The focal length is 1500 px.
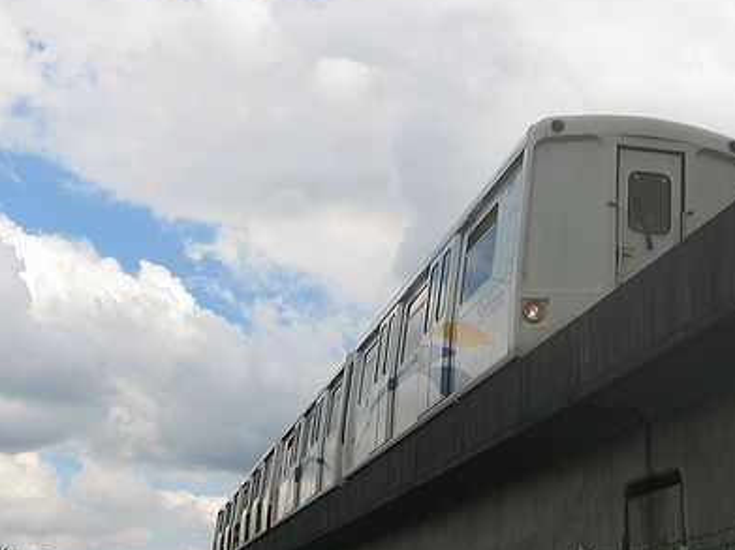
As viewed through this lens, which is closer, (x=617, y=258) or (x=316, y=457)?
(x=617, y=258)

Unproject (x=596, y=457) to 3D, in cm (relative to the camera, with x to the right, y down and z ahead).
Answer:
(158, 125, 1030)

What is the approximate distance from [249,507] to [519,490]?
84.1 feet

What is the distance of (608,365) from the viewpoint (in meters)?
8.81

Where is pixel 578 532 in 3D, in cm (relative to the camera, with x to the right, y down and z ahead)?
(148, 181, 1056)

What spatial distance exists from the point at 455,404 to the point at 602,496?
2.84 meters

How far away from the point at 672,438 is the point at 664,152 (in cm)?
516

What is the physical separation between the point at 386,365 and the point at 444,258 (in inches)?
129

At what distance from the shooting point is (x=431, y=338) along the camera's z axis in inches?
621

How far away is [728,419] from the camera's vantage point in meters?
8.17

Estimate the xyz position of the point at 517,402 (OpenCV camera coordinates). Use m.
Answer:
(1.08, 0.91, 10.71)

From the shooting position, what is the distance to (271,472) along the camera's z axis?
32.6 meters

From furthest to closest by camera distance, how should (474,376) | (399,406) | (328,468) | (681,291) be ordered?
(328,468)
(399,406)
(474,376)
(681,291)

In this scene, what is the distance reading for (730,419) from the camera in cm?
814

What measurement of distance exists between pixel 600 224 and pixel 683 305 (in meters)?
5.27

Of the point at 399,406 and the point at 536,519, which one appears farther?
the point at 399,406

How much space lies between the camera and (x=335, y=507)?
60.7 ft

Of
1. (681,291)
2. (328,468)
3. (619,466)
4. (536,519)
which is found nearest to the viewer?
(681,291)

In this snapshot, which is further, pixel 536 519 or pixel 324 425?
pixel 324 425

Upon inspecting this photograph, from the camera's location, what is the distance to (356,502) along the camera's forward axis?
55.8 feet

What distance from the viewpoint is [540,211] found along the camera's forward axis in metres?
12.9

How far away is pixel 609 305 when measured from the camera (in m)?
8.96

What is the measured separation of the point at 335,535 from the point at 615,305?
10.9m
